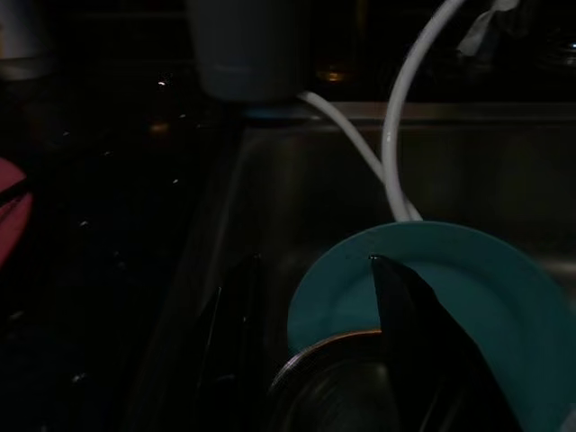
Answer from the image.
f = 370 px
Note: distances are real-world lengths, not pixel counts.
Query: What is the Euclidean distance between pixel (250, 85) and pixel (494, 270)?
Result: approximately 0.261 m
Query: What is the depth value of pixel (184, 278)?
Result: approximately 0.192 m
Query: Of pixel (54, 97) and pixel (494, 270), which is a longer way from the camera?
Result: pixel (54, 97)
Query: Camera-to-pixel (250, 85) range?
Result: approximately 0.346 m
Query: How far does pixel (417, 256) lie from the point of view of this shot?
Result: approximately 0.272 m
Query: So how far away from us is pixel (302, 217) in this picture?
Result: approximately 0.370 m
Query: Give me the direct distance from pixel (417, 256) to pixel (302, 217).
Result: approximately 0.131 m
Query: what depth is pixel (256, 259) at
Result: approximately 0.099 m
